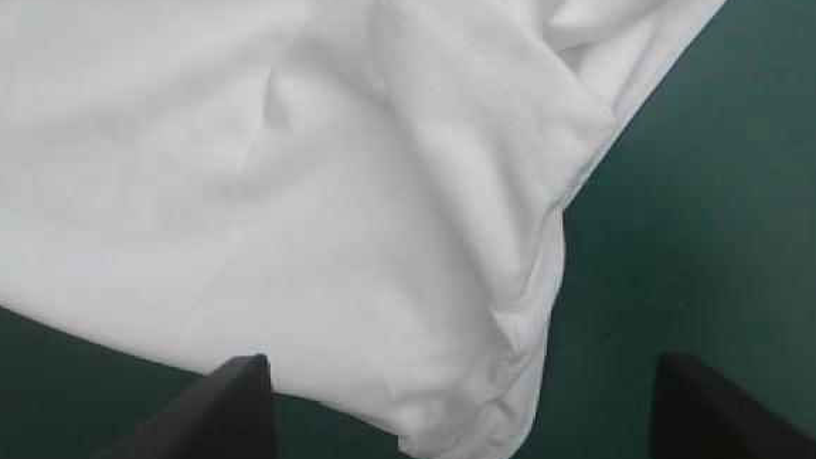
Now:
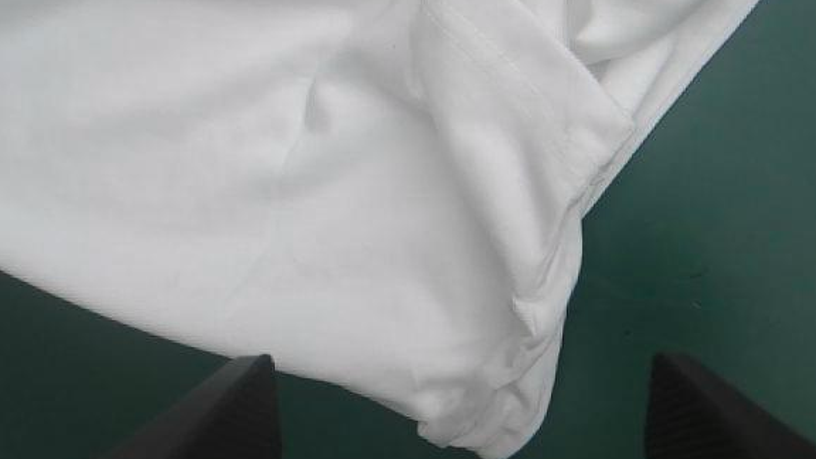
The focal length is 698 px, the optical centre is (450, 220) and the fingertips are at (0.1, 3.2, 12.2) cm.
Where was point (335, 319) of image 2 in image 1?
[305, 330]
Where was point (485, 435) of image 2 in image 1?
[470, 448]
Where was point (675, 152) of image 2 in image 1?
[660, 141]
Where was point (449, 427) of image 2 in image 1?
[433, 442]
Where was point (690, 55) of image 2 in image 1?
[673, 37]
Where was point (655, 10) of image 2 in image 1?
out of view
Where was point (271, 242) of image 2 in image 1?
[234, 249]
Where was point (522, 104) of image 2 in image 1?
[491, 100]
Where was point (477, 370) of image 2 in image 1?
[458, 381]
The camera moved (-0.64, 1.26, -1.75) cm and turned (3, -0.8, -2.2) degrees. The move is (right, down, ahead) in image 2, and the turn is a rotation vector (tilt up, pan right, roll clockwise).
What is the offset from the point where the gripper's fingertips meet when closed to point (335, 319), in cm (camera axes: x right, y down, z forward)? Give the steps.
In image 1: (305, 330)
Lens distortion: small
Without the rotation = (305, 330) rotated by (-3, 0.8, 2.2) degrees = (309, 362)
Parallax in y = 362 − 319 = 43 px
Pixels from centre = 362 − 220 = 142 px
Depth = (focal length × move down − pixels from centre × move ahead) / parallax = (698 × 1.26 − 142 × (-1.75)) / 43 = (879.48 − (-248.5)) / 43 = 1127.98 / 43 = 26.2 cm
Right of the camera = (x − centre x) × depth / focal length = (335 − 450) × 26.2 / 698 = -4.3 cm
Down from the camera = (y − centre y) × depth / focal length = (319 − 220) × 26.2 / 698 = 3.7 cm
From the fingertips = (right, down, depth) − fingertips = (-4.3, 3.7, 26.2) − (0.1, 3.2, 12.2) = (-4.4, 0.5, 14.0) cm
Would closing now pinch that exact spot? no
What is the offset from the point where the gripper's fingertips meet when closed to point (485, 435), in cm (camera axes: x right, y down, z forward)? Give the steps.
In image 1: (470, 448)
Lens distortion: small
Without the rotation = (470, 448) rotated by (-3, 0.8, 2.2) degrees = (471, 490)
Parallax in y = 490 − 435 = 55 px
Pixels from centre = 490 − 220 = 270 px
Depth = (focal length × move down − pixels from centre × move ahead) / parallax = (698 × 1.26 − 270 × (-1.75)) / 55 = (879.48 − (-472.5)) / 55 = 1351.98 / 55 = 24.6 cm
Right of the camera = (x − centre x) × depth / focal length = (485 − 450) × 24.6 / 698 = 1.2 cm
Down from the camera = (y − centre y) × depth / focal length = (435 − 220) × 24.6 / 698 = 7.6 cm
From the fingertips = (right, down, depth) − fingertips = (1.2, 7.6, 24.6) − (0.1, 3.2, 12.2) = (1.1, 4.4, 12.4) cm
Would closing now pinch that exact spot? no
